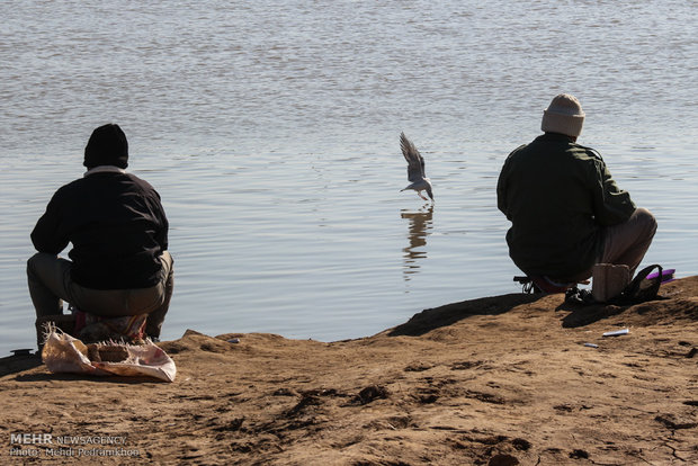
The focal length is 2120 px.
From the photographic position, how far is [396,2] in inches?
2061

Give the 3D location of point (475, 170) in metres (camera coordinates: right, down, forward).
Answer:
(1.47, -0.73, 24.64)

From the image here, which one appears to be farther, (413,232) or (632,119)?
(632,119)

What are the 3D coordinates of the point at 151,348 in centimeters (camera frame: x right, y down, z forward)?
(-91, 53, 977)

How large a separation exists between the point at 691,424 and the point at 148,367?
3.15 metres

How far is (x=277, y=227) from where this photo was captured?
61.6ft

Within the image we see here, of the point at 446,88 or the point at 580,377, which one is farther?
the point at 446,88

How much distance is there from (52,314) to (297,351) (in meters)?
1.32

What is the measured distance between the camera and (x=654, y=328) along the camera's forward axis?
1020 cm

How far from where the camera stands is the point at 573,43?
147ft

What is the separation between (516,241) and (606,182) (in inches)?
27.2

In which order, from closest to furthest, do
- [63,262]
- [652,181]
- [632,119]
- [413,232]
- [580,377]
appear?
[580,377] < [63,262] < [413,232] < [652,181] < [632,119]

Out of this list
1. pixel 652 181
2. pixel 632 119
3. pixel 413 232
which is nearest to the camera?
pixel 413 232

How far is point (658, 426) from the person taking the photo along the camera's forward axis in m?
7.13

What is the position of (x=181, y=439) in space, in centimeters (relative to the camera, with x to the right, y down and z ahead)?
(-61, 75, 775)

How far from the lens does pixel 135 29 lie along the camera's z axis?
46.6 m

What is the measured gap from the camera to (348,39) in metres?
44.7

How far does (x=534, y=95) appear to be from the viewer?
117 feet

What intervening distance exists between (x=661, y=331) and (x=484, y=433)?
304 centimetres

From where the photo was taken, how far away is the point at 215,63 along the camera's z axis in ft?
133

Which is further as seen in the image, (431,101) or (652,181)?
(431,101)

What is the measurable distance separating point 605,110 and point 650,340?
79.8 feet

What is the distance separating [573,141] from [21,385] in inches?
176
